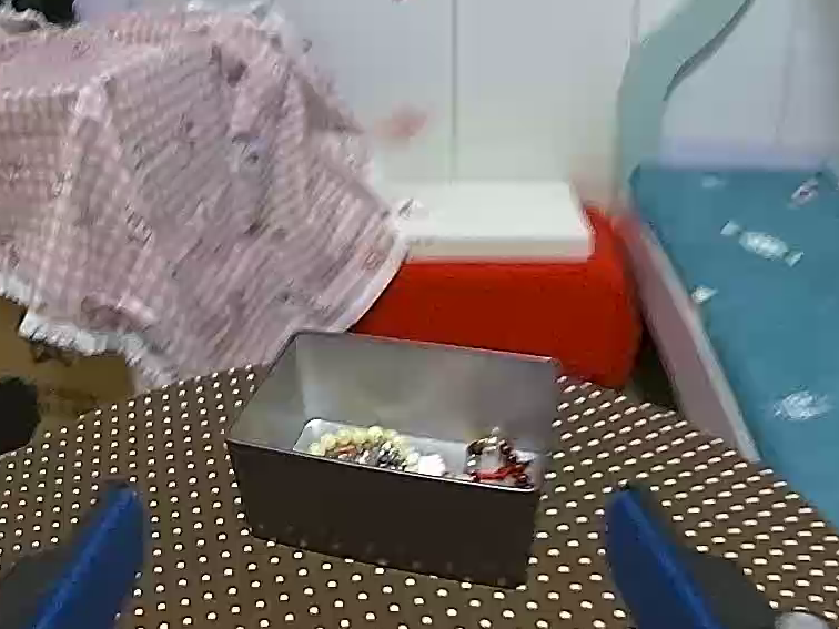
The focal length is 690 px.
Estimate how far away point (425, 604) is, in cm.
29.7
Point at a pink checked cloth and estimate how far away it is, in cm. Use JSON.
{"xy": [154, 179], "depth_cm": 90.1}
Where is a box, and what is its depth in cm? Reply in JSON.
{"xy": [463, 529], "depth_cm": 28.6}
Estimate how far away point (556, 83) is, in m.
1.43
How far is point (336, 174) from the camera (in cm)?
131.2
